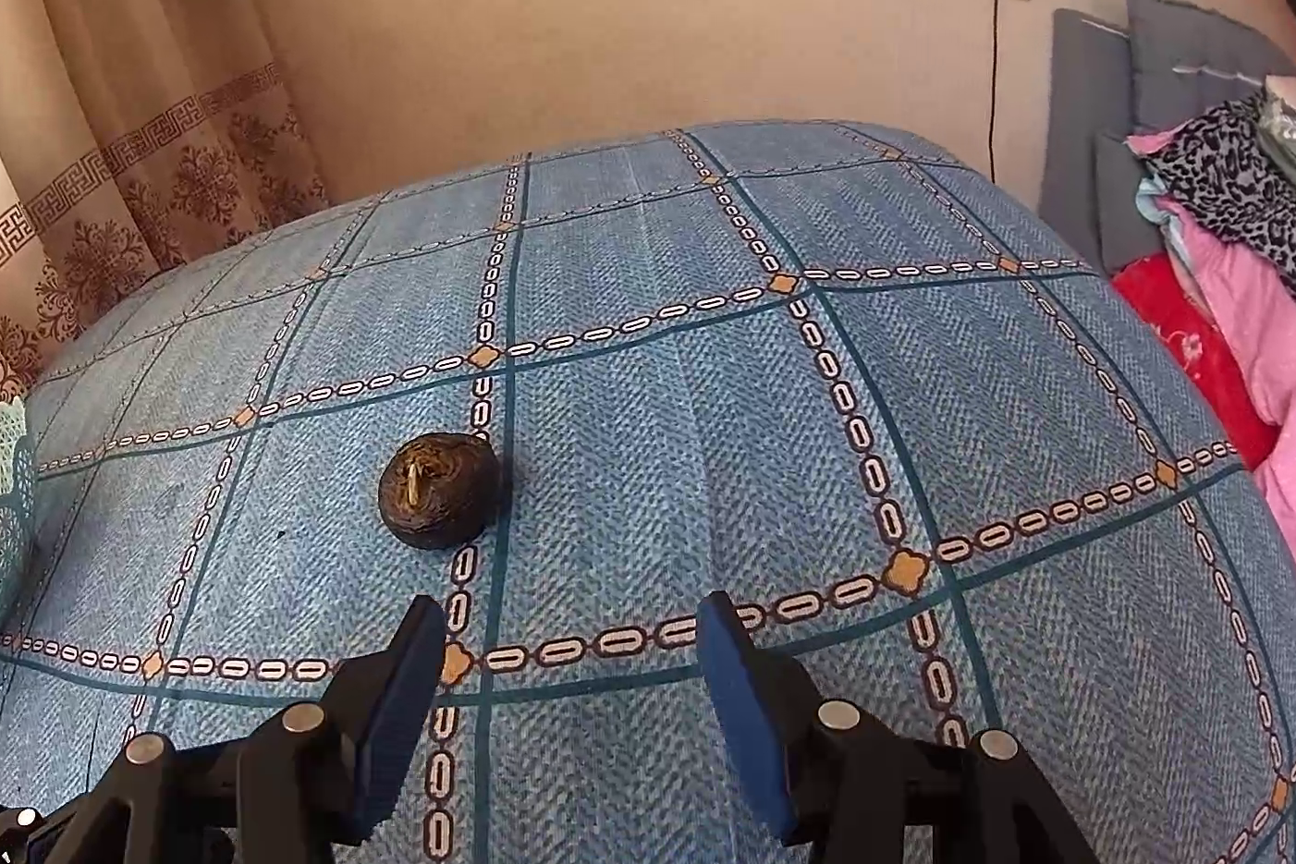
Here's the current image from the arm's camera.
For my lab report, what is the width of the dark brown wrinkled fruit?

3.8 centimeters

Estimate the camera's range to the blue checked cloth.

19.1 centimeters

Depth estimate for the dark brown wrinkled fruit, please.

16.7 centimeters

